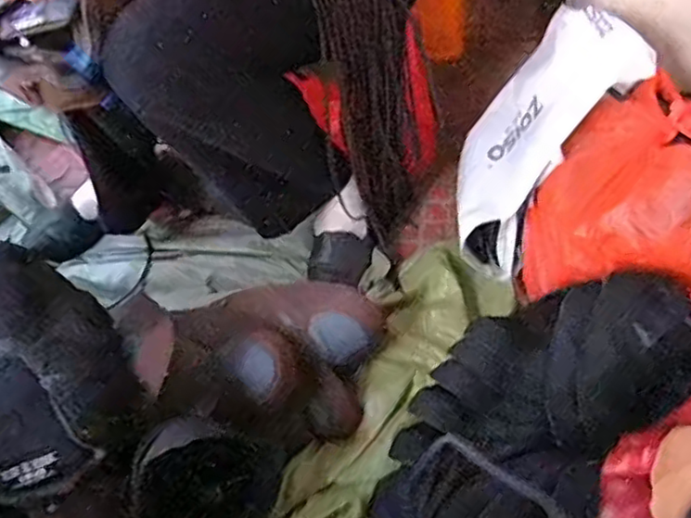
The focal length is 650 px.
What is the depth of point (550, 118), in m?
0.877
